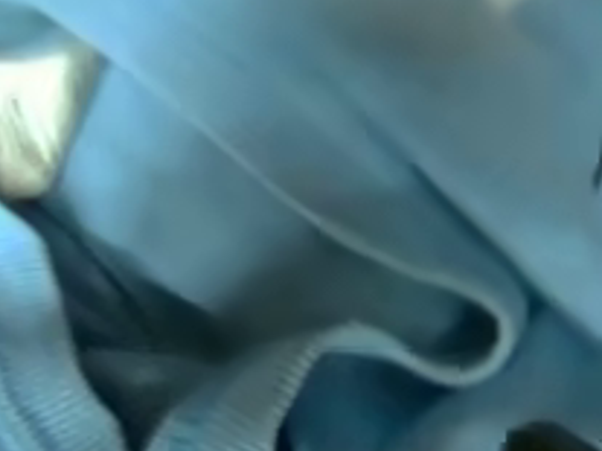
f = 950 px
Question: Depth to pixel [301, 187], please.
A: 10 cm
B: 6 cm
C: 15 cm
Answer: C: 15 cm

Question: Depth of pixel [178, 391] from the viewer?
A: 16 cm
B: 8 cm
C: 4 cm
D: 2 cm
Answer: A: 16 cm

Question: Give the depth of pixel [103, 301] relative to the camera.
A: 9 cm
B: 4 cm
C: 18 cm
D: 2 cm
Answer: C: 18 cm

Question: Depth reading at pixel [202, 208]?
A: 12 cm
B: 25 cm
C: 17 cm
Answer: C: 17 cm

Question: Could you estimate how far pixel [109, 184] is from the camera?
A: 18 cm
B: 33 cm
C: 63 cm
D: 119 cm
Answer: A: 18 cm

Question: depth of pixel [120, 336]
A: 68 cm
B: 132 cm
C: 35 cm
D: 18 cm
Answer: D: 18 cm

